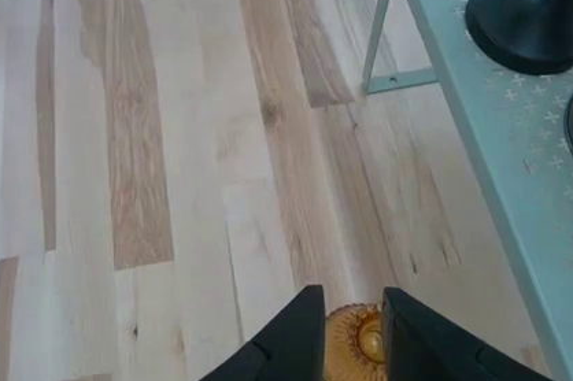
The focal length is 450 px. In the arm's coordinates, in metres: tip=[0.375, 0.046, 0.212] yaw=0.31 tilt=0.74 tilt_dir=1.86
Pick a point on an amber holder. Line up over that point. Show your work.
Amber holder: pixel (357, 350)
Going straight down, the gripper lands at: (321, 371)
Error right in the image ≈ 0.016 m
Error up in the image ≈ 0.005 m
Image right, in the arm's axes = (cos(yaw), sin(yaw)) = (cos(0.31), sin(0.31)) = (0.952, 0.305)
Image up, in the arm's axes = (-sin(yaw), cos(yaw)) = (-0.305, 0.952)
Move = error right × image right + error up × image up = 0.016 × (0.952, 0.305) + 0.005 × (-0.305, 0.952) = (0.014, 0.010) m
Goal = tip + move = (0.375, 0.046) + (0.014, 0.010) = (0.389, 0.056) m
Length of the move = √(0.014² + 0.010²) = 0.017 m
Lined up already (within 0.02 m)? 0.017 < 0.02, so yes
